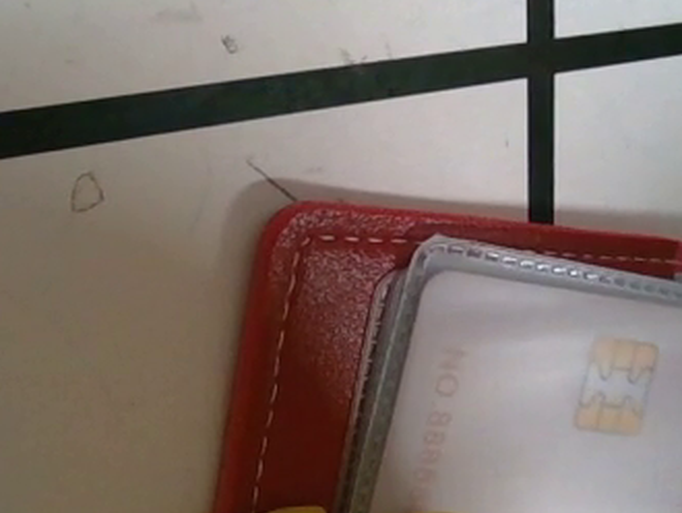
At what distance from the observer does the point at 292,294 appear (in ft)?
0.277

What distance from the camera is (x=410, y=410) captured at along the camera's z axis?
0.298ft

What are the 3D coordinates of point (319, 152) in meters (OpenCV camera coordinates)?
(-0.002, -0.011, 0.084)

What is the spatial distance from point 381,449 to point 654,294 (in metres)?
0.040

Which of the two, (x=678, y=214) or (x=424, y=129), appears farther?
(x=678, y=214)

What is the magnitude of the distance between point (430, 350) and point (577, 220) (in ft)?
0.089

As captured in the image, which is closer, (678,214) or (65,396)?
(65,396)

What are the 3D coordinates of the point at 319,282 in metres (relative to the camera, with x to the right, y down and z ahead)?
(-0.002, 0.003, 0.085)

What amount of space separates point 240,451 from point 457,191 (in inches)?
1.46

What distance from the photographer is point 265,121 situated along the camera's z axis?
8.0 cm

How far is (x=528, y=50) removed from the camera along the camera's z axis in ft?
0.301

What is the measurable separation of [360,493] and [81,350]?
35 millimetres

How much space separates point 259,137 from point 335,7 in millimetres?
15

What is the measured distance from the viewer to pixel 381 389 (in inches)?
3.53

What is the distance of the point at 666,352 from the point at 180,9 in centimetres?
7.1

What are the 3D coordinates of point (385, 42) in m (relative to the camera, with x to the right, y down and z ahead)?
(0.005, -0.022, 0.084)

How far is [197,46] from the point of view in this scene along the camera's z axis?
75 millimetres

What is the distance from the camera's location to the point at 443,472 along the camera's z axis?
9.4 centimetres

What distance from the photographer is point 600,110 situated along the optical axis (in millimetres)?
99

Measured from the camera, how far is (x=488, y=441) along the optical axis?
95mm

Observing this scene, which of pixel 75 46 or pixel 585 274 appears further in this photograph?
pixel 585 274
